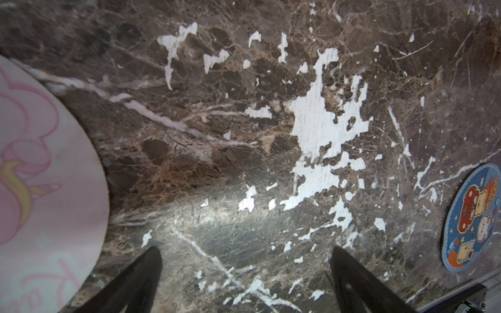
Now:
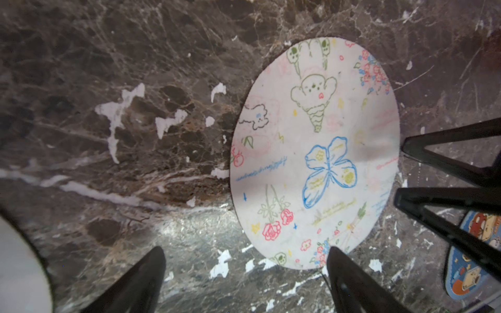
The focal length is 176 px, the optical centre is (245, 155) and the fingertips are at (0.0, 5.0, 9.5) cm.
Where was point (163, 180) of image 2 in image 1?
[206, 111]
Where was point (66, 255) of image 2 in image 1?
[123, 167]
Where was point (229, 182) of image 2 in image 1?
[259, 122]
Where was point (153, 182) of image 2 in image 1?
[197, 112]
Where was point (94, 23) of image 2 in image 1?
out of view
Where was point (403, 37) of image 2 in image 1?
[406, 12]
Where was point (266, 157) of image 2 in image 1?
[288, 104]
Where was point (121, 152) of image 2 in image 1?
[174, 80]
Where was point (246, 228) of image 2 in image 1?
[271, 168]
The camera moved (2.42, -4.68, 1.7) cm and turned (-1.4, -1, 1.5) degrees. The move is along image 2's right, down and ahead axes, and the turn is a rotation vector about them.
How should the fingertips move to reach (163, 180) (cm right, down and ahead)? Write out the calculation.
In image 1: (206, 111)
Lens distortion: small
With the camera's turn undone = (206, 111) rotated by (1.4, 1, -1.5) degrees = (208, 108)
Disparity in y = 108 − 180 = -72 px
Pixels from centre = 108 − 155 = -47 px
Depth = (focal length × move down − pixels from centre × move ahead) / disparity = (176 × (-4.68) − (-47) × 1.7) / (-72) = (-823.68 − (-79.9)) / (-72) = -743.78 / (-72) = 10.3 cm
Right of the camera = (x − centre x) × depth / focal length = (163 − 245) × 10.3 / 176 = -4.8 cm
Down from the camera = (y − centre y) × depth / focal length = (180 − 155) × 10.3 / 176 = 1.5 cm
From the fingertips = (right, down, depth) − fingertips = (-4.8, 1.5, 10.3) − (0.0, 5.0, 9.5) = (-4.8, -3.5, 0.8) cm
Between the fingers? no
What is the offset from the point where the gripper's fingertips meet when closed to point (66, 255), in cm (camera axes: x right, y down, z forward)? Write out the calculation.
In image 1: (123, 167)
Lens distortion: small
With the camera's turn undone = (123, 167) rotated by (1.4, 1, -1.5) degrees = (128, 166)
Disparity in y = 166 − 255 = -89 px
Pixels from centre = 166 − 155 = 11 px
Depth = (focal length × move down − pixels from centre × move ahead) / disparity = (176 × (-4.68) − 11 × 1.7) / (-89) = (-823.68 − 18.7) / (-89) = -842.38 / (-89) = 9.5 cm
Right of the camera ≈ -9.7 cm
Down from the camera ≈ 5.1 cm
From the fingertips = (right, down, depth) − fingertips = (-9.7, 5.1, 9.5) − (0.0, 5.0, 9.5) = (-9.7, 0.1, 0.0) cm
Between the fingers? no
